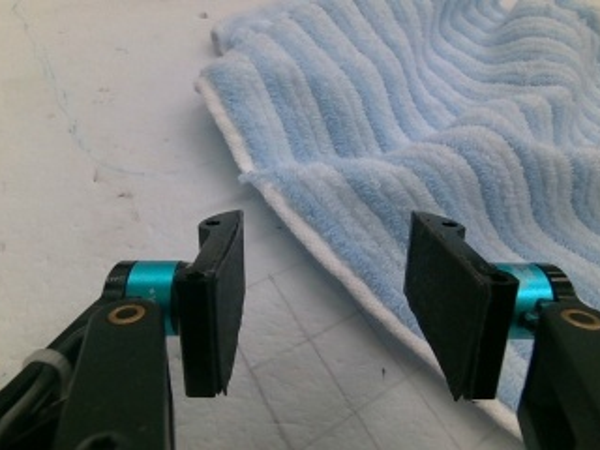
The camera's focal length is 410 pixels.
Operator: Point column 105, row 229 and point column 132, row 47: which one is nearer to the camera?
Robot: Point column 105, row 229.
Operator: Which is more close to camera, point column 390, row 250 or point column 117, row 122?
Robot: Point column 390, row 250.
Operator: How far apart, point to point, are point column 390, row 250 and point column 117, row 122?
Robot: 12.5 cm.
Operator: How far from the camera would you say point column 480, row 244 is?
Robot: 15.0 cm.
Operator: what is distance between point column 105, row 229 and point column 480, row 244
Robot: 13.3 cm.
Operator: From the camera, how far is point column 567, row 182?
Robot: 17.2 cm.
Operator: How far back from the lens is point column 175, row 156?
Robot: 16.3 cm.
